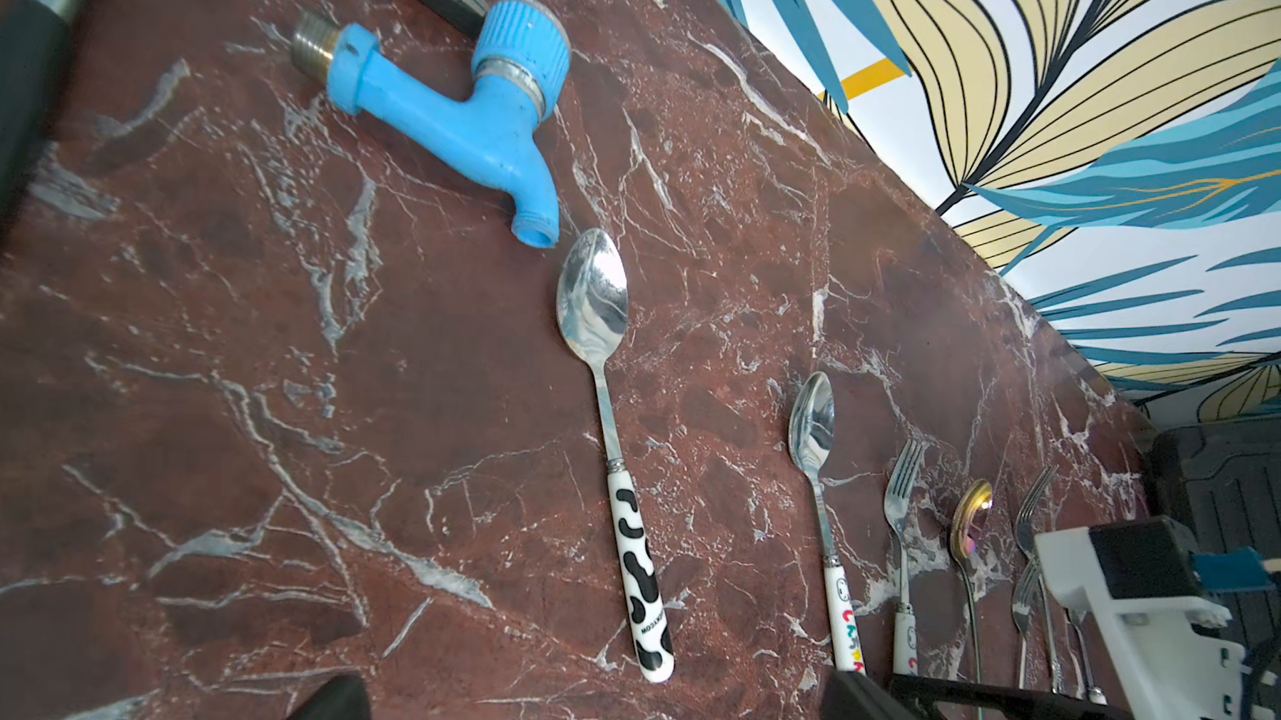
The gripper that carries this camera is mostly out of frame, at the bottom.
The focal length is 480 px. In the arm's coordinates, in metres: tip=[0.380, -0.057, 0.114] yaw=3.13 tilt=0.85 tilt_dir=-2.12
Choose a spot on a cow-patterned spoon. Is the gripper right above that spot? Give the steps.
Cow-patterned spoon: at (618, 476)
Going straight down, the gripper lands at: (461, 623)
Error right in the picture ≈ 0.061 m
Error up in the picture ≈ 0.054 m
Picture right, in the arm's axes = (cos(yaw), sin(yaw)) = (cos(3.13), sin(3.13)) = (-1.000, 0.012)
Picture up, in the arm's axes = (-sin(yaw), cos(yaw)) = (-0.012, -1.000)
Move = error right × picture right + error up × picture up = 0.061 × (-1.000, 0.012) + 0.054 × (-0.012, -1.000) = (-0.062, -0.053) m
Goal = tip + move = (0.380, -0.057) + (-0.062, -0.053) = (0.318, -0.110) m
Distance to move = √((-0.062)² + (-0.053)²) = 0.082 m
Lined up (within 0.02 m)? 0.082 ≥ 0.02, so no
